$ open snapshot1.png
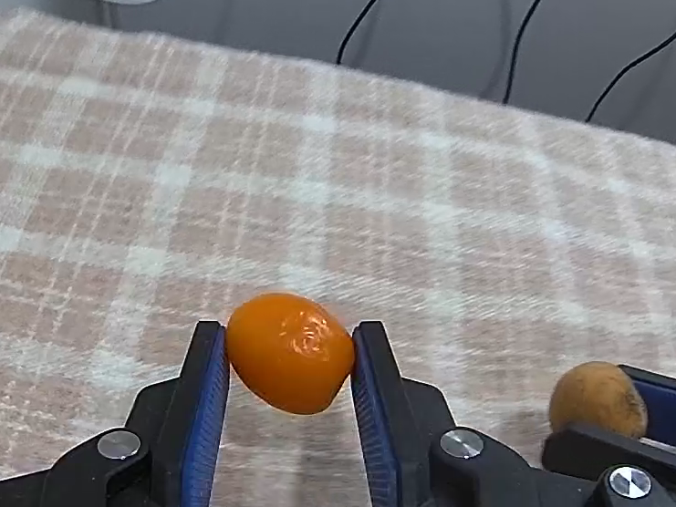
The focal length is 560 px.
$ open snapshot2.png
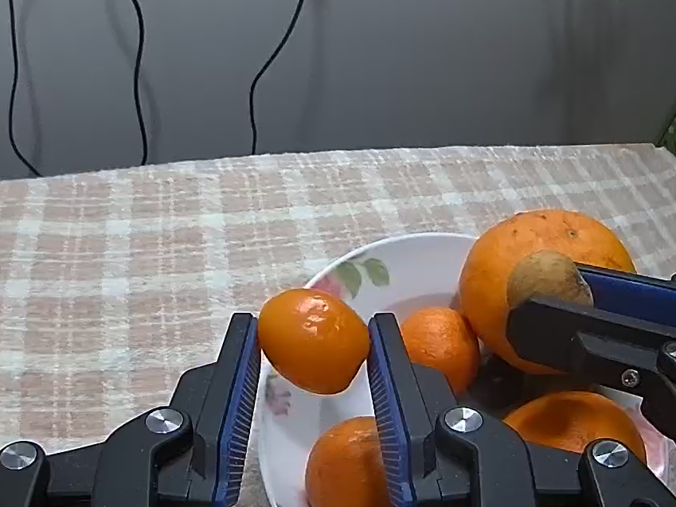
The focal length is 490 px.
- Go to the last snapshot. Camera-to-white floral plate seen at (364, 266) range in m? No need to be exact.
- ~0.21 metres
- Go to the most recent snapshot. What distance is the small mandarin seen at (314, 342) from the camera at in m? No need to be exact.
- ~0.11 metres
